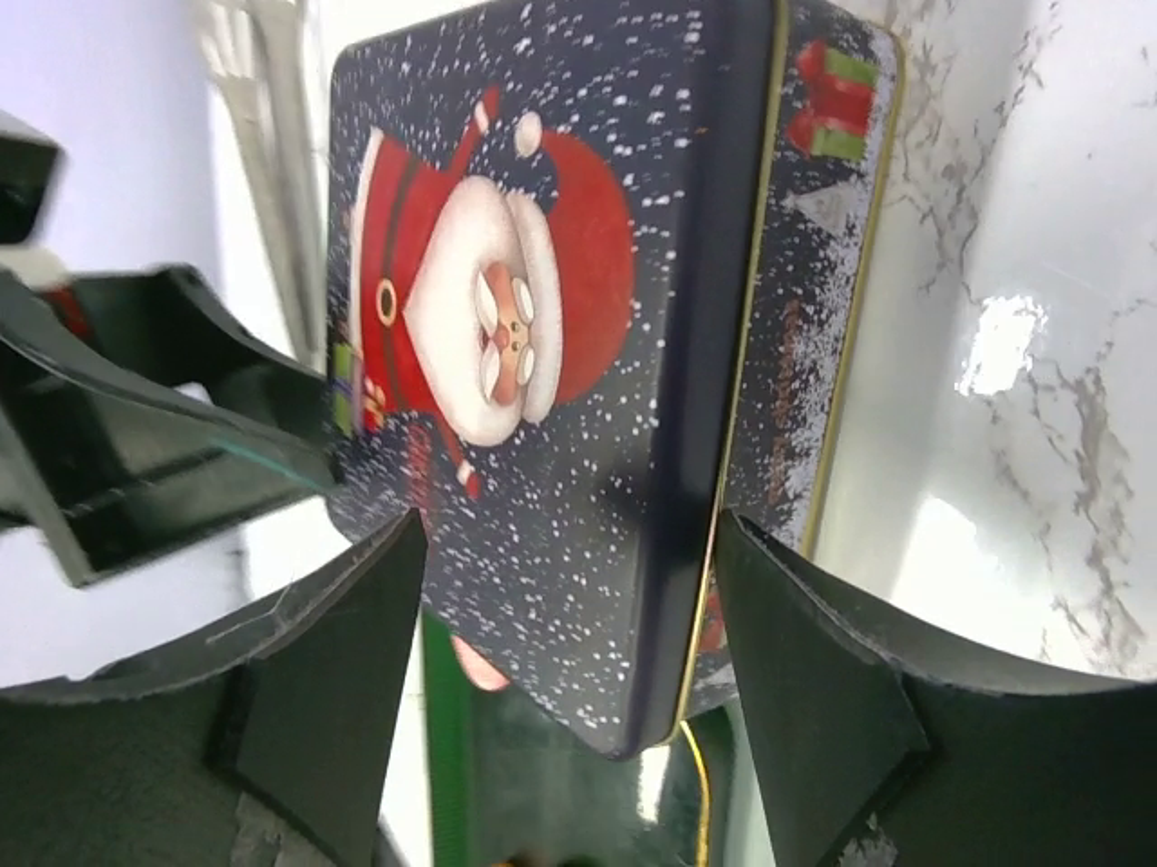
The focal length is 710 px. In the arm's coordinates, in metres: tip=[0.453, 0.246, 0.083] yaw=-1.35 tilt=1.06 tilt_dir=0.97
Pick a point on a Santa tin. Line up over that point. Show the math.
Santa tin: pixel (568, 221)
Where the gripper would land: (572, 532)
Offset right in the picture ≈ -0.001 m
Offset up in the picture ≈ 0.064 m
Picture right, in the arm's axes = (cos(yaw), sin(yaw)) = (cos(-1.35), sin(-1.35)) = (0.219, -0.976)
Picture up, in the arm's axes = (-sin(yaw), cos(yaw)) = (0.976, 0.219)
Move = offset right · picture right + offset up · picture up = -0.001 · (0.219, -0.976) + 0.064 · (0.976, 0.219) = (0.062, 0.015) m
Target = tip + move = (0.453, 0.246) + (0.062, 0.015) = (0.515, 0.261) m
Length of the move = √(0.062² + 0.015²) = 0.064 m
Lined up to begin with (within 0.02 m)? 0.064 ≥ 0.02, so no
